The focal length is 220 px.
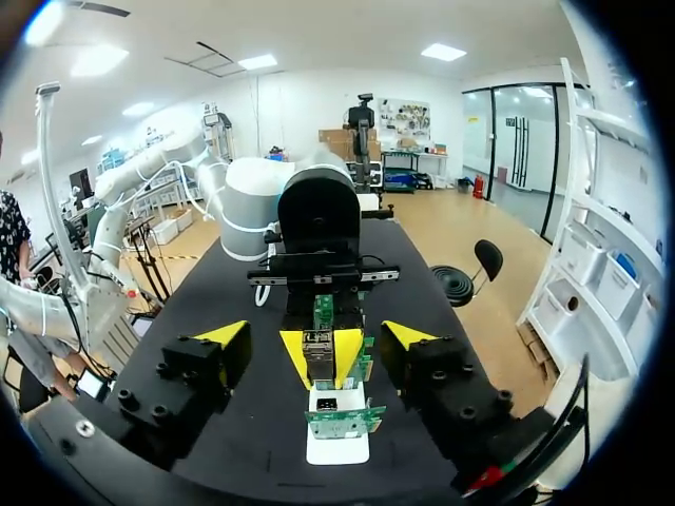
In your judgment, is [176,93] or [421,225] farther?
[176,93]

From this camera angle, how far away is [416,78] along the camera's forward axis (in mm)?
3090

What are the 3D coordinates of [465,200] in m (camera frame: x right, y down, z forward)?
(2.468, -0.782, 3.248)

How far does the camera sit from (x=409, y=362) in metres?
0.067

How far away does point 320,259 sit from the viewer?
7.69 inches

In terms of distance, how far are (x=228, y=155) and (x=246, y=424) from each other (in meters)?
4.404

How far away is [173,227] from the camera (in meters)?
2.713

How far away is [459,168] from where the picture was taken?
3895mm

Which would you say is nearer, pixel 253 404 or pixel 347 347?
pixel 347 347

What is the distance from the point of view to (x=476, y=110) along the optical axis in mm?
3018

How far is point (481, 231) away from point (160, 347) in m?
3.019

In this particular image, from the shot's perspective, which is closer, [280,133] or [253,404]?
[253,404]

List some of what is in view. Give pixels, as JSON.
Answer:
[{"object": "module", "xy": [319, 353]}, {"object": "rack", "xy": [338, 452]}]

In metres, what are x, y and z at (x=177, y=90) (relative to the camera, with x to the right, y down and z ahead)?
(-2.962, -3.169, 2.942)

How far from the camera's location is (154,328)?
0.377 meters

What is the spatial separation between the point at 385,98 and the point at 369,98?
73.07 inches

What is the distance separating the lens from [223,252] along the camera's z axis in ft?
2.224

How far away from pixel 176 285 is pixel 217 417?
1.984 m
